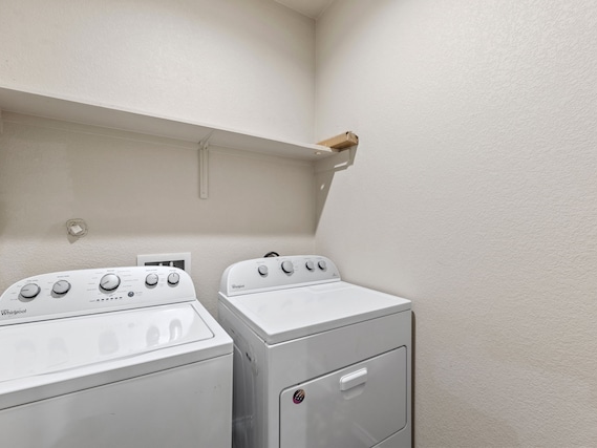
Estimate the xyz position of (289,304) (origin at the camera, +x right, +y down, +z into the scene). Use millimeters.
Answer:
(-39, 332, 1067)

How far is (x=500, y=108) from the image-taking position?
2.83ft

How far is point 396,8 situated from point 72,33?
1.44 m

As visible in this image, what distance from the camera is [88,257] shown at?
3.75ft

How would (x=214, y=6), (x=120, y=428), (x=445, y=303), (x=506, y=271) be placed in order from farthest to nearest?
(x=214, y=6), (x=445, y=303), (x=506, y=271), (x=120, y=428)

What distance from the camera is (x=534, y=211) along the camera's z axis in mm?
783

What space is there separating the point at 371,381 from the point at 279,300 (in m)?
0.47

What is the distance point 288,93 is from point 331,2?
62 cm

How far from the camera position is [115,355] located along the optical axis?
64 cm

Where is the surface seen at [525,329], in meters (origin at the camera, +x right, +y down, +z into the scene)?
(0.71, 0.33, 0.80)

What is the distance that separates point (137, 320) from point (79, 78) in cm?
106

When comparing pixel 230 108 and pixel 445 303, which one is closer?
pixel 445 303

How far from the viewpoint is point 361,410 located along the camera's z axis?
933mm

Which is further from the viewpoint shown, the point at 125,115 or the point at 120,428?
the point at 125,115

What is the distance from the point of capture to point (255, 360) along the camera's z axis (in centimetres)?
84

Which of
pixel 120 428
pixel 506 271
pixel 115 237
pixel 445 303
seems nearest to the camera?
pixel 120 428

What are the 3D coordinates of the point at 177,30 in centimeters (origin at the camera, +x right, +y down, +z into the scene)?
(-62, -99, 134)

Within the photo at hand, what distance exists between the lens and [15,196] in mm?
1026

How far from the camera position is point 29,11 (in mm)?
1056

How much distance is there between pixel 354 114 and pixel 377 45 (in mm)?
336

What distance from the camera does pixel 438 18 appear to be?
1.05 metres

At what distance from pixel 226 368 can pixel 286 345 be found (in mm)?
180

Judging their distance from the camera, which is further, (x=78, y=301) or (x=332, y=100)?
(x=332, y=100)
